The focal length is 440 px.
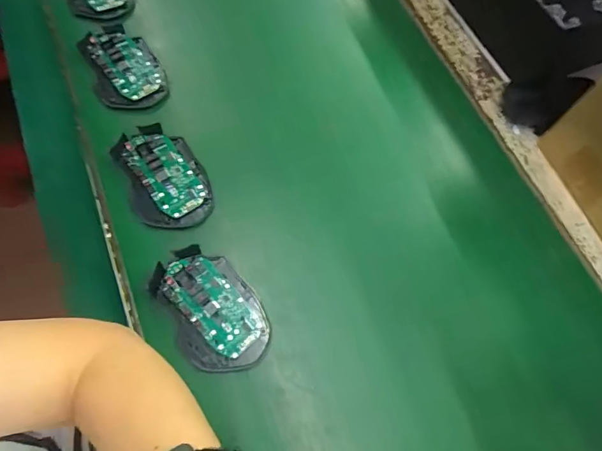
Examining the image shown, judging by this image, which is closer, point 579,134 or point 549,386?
point 579,134

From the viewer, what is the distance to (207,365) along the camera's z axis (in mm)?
366

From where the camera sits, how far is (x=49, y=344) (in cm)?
26.8

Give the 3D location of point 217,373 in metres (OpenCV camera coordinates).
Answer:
(-0.070, 0.124, 0.366)

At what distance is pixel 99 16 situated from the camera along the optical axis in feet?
1.810

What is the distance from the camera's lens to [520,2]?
64.6cm

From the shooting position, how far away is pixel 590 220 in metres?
0.437

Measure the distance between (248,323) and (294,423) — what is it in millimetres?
89

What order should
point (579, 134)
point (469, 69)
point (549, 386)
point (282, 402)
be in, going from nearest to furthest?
point (282, 402) → point (579, 134) → point (549, 386) → point (469, 69)

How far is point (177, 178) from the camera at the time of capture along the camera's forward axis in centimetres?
43.6

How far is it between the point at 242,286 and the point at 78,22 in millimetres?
418

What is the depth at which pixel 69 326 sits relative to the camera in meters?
0.291

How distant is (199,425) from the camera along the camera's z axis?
256 millimetres

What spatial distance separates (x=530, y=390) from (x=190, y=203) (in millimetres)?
415

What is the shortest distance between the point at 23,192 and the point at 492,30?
1427 millimetres

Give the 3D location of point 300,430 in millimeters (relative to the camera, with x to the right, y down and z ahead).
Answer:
(0, 167, 354)

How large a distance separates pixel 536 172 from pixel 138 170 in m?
0.413

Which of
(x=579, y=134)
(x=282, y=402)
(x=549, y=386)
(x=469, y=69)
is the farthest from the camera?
(x=469, y=69)

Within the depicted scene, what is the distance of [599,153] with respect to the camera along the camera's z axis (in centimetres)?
40.9

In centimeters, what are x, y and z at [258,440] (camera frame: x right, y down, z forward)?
(-3.5, 17.5, 35.6)

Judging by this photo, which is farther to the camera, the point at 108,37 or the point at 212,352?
the point at 108,37

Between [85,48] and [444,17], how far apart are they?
0.442 meters

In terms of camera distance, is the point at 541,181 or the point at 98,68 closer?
the point at 541,181
